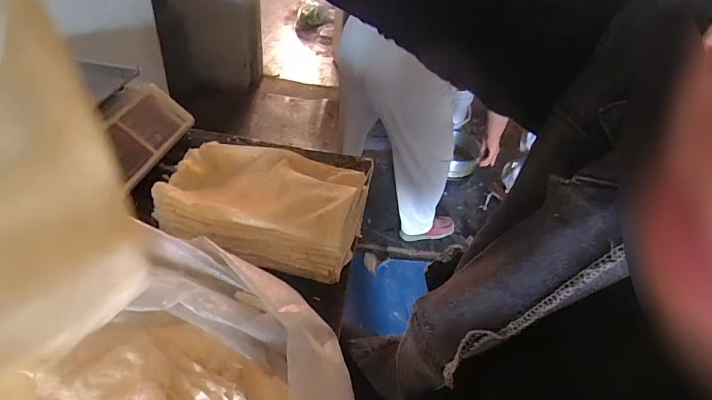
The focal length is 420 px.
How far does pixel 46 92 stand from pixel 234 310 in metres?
0.267

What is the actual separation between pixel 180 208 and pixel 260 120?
1.949 metres

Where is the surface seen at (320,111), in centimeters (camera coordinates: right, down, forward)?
(-20.9, -52.8, 248.4)

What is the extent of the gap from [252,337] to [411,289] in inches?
45.34

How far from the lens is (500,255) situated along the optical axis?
0.245m

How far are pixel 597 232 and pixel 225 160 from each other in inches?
23.14

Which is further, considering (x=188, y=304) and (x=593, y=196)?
(x=188, y=304)

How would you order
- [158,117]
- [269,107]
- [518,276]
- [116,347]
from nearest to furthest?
[518,276], [116,347], [158,117], [269,107]

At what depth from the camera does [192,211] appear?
0.555 m

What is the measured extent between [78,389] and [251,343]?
0.495 feet

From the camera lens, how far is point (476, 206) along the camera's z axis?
204.3 centimetres

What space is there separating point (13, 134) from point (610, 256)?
1.148ft

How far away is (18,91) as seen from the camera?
0.267 metres

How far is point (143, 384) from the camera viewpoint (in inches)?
14.73

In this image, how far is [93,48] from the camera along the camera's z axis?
129.1cm

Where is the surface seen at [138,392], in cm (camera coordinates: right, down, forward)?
(-18.9, 16.8, 36.5)

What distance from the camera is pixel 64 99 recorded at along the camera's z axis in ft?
0.957

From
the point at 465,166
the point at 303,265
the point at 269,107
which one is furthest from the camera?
the point at 269,107

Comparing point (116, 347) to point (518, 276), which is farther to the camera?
point (116, 347)

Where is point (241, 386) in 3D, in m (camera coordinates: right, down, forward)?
(-0.108, 0.176, 0.394)

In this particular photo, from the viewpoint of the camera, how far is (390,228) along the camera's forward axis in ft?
5.745

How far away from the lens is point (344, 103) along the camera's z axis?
1791mm

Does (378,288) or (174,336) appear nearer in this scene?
(174,336)
